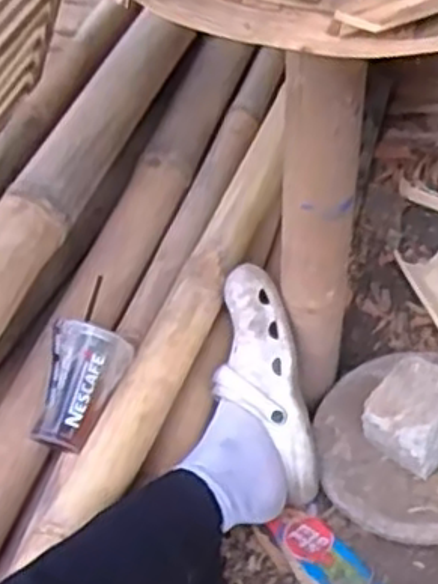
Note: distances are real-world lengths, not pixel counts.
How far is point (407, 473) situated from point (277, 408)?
0.176 m

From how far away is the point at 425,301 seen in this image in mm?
1122

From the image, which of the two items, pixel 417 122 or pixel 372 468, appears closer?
pixel 372 468

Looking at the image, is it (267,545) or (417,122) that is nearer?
(267,545)

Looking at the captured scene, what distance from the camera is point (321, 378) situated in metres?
0.992

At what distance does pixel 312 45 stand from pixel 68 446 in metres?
0.528

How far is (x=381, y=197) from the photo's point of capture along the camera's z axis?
1.312 meters

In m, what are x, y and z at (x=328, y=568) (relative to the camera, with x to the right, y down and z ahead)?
(0.123, 0.308, 0.931)

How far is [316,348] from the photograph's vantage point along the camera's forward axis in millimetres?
960

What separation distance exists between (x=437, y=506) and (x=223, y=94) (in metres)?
0.647

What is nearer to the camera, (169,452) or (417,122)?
(169,452)

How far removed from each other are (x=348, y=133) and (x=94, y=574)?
44.1 cm

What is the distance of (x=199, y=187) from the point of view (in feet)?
3.788

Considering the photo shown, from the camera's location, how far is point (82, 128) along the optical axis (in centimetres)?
105.0

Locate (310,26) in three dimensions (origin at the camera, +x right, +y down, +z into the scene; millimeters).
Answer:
(51, -143, 496)

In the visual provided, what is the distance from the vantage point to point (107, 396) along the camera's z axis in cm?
90.0

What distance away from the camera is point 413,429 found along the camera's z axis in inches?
36.37

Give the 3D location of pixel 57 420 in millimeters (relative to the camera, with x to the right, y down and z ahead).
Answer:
(-163, 131, 869)

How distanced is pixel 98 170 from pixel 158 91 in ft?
0.564

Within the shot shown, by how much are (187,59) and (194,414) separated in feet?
1.708

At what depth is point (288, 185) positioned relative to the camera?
0.840 meters
